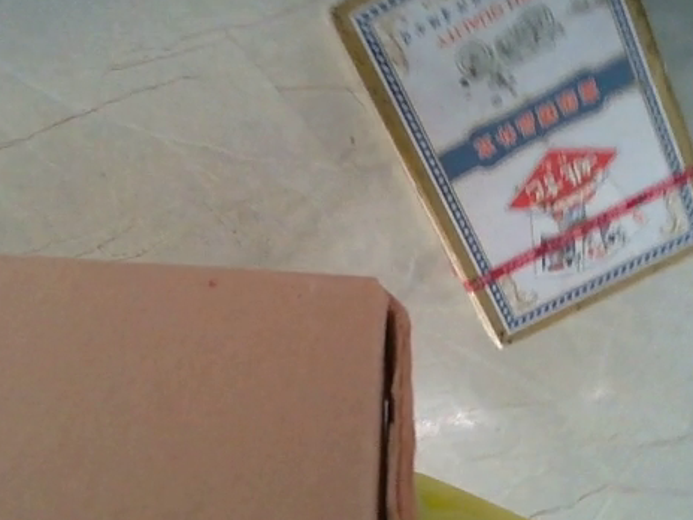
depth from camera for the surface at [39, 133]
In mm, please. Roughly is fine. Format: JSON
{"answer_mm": 145}
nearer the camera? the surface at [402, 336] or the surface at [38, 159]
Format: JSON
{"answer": "surface at [402, 336]"}
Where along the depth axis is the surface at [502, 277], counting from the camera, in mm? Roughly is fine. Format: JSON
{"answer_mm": 137}
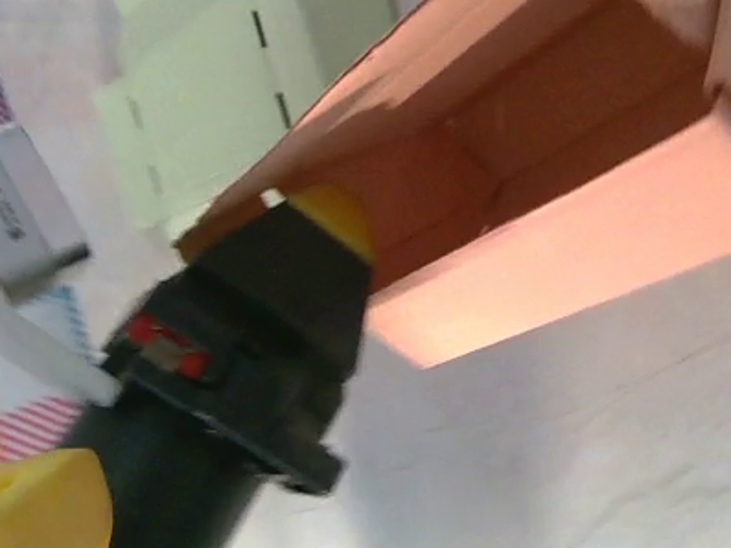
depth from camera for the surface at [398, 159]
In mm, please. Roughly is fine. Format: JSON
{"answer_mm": 278}
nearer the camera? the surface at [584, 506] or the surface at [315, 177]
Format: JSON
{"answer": "surface at [315, 177]"}
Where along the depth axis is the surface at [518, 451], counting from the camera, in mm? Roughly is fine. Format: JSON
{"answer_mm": 351}
